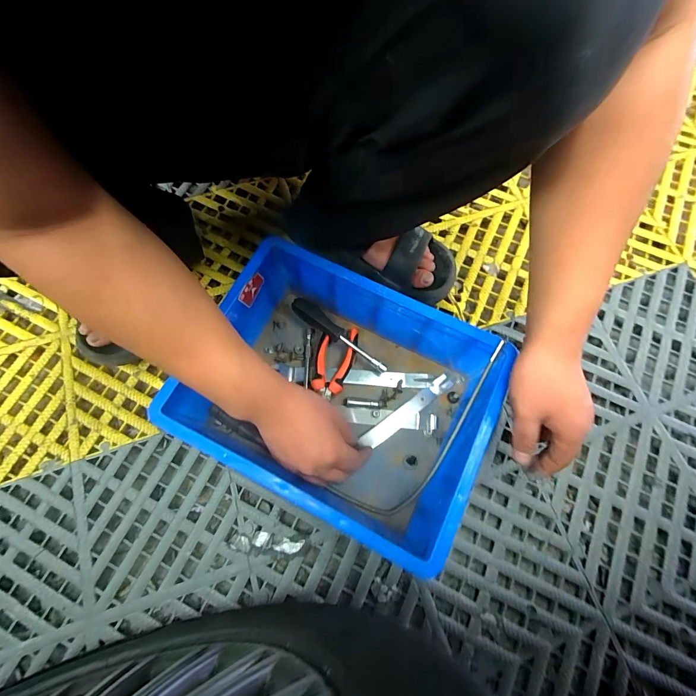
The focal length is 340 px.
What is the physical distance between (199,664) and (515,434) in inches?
14.14

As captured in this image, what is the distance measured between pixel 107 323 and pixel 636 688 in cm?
68.8

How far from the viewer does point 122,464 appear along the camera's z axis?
478 millimetres

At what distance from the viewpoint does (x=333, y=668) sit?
0.766ft

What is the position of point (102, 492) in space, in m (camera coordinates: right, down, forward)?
(-0.332, 0.196, 0.466)

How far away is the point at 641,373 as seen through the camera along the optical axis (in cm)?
52.9

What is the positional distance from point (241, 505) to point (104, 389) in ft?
0.897

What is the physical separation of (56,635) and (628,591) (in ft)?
2.343

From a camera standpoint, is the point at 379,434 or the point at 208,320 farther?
the point at 379,434

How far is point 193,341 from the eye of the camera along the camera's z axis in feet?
0.987

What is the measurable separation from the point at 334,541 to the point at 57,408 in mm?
441

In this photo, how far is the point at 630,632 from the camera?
1.395 ft

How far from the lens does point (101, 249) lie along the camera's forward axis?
26.1cm

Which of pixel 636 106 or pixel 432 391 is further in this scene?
pixel 432 391

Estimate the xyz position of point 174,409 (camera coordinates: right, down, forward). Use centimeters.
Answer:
(-19.9, 7.1, 39.6)

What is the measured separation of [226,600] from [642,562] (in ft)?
1.756

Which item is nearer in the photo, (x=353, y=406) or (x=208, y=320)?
(x=208, y=320)

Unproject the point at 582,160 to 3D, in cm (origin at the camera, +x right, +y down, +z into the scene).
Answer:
(18.5, -14.8, 27.2)

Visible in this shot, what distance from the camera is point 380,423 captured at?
487mm

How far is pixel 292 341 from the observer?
0.523 meters

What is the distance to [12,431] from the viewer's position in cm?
48.8
